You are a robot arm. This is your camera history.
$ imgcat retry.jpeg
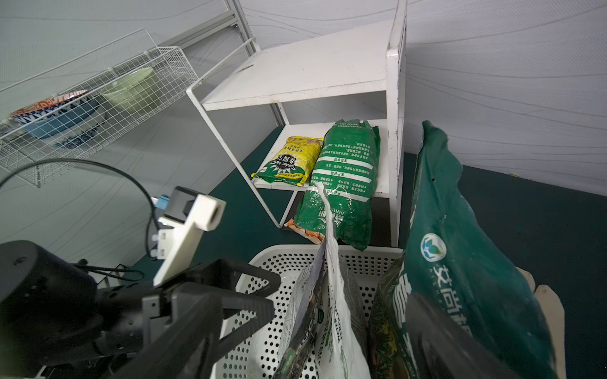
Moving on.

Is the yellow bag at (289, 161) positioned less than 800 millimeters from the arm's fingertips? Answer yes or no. Yes.
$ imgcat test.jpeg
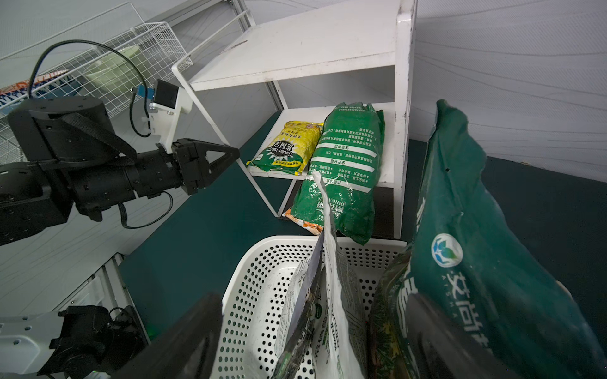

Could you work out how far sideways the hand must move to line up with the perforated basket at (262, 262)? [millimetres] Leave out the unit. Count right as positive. -97
